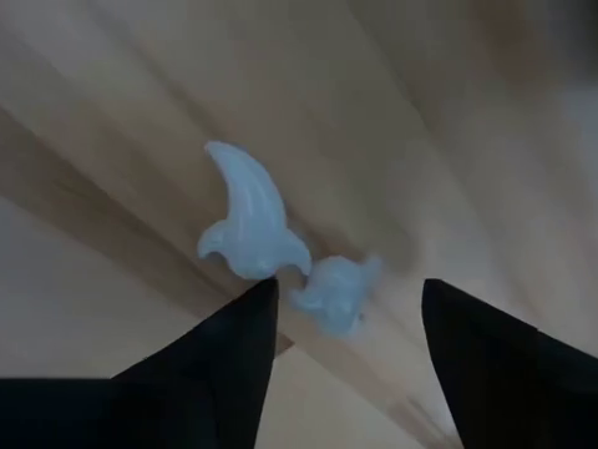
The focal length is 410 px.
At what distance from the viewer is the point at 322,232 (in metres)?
0.098

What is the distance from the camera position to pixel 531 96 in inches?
3.47

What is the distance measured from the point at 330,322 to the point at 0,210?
0.081m

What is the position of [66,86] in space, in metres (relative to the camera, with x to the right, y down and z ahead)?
(-0.043, -0.026, 0.076)

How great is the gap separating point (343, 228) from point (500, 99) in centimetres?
4.5

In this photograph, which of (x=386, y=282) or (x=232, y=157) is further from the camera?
(x=386, y=282)

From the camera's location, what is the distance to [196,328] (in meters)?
0.076

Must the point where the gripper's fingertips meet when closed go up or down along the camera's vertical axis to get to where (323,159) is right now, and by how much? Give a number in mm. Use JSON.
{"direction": "up", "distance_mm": 33}

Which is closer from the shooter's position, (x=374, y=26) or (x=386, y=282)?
(x=374, y=26)

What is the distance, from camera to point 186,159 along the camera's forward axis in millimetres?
85

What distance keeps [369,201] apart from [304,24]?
4.1 centimetres

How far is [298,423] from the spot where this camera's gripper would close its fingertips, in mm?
53

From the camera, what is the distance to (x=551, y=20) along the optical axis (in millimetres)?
81

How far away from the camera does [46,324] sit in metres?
0.101

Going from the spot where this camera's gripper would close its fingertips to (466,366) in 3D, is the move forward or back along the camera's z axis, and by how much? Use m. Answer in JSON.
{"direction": "back", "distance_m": 0.029}

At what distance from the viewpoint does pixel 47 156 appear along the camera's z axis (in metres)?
0.081

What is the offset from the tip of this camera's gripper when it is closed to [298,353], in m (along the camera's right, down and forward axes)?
(-0.014, 0.018, 0.008)

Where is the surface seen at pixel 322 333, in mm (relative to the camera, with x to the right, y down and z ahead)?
(7, 31, 114)

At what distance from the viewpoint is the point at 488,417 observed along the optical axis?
0.072 m

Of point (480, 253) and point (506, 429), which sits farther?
point (480, 253)

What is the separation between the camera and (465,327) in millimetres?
80

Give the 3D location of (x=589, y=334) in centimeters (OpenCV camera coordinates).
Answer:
(9.7, 3.7, 13.0)

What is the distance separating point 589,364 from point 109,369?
110 millimetres
